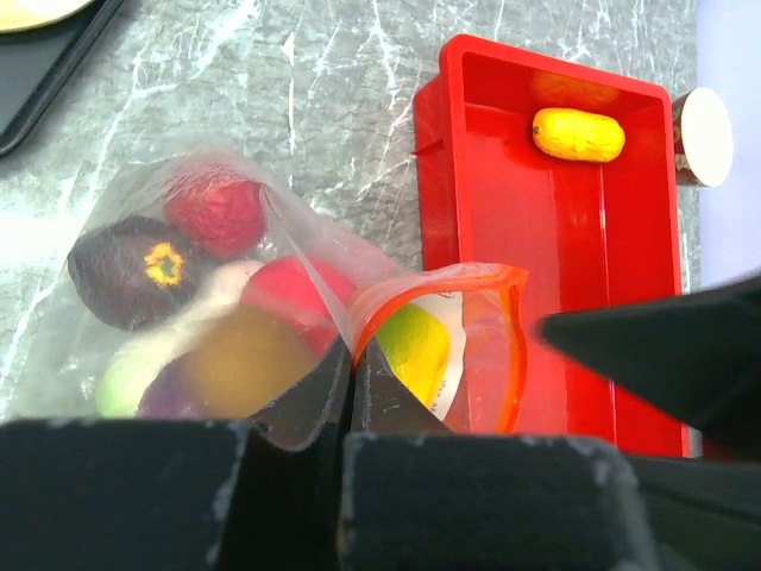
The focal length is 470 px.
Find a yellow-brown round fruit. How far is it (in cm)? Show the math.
Pixel: (568, 133)
Edges: (575, 159), (581, 111)
Span in pixels = sqrt((581 - 575)^2 + (159 - 111)^2) = 48 px
Real span ≈ 4.7 cm
Distance = focal length * real span / span in pixels = 470 * 4.7 / 48 = 46.0 cm
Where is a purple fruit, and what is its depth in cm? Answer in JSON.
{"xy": [164, 399], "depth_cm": 22.7}
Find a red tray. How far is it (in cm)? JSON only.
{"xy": [590, 228], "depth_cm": 52.8}
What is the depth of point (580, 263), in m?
0.52
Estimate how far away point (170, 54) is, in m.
0.32
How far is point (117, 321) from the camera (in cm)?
27.7
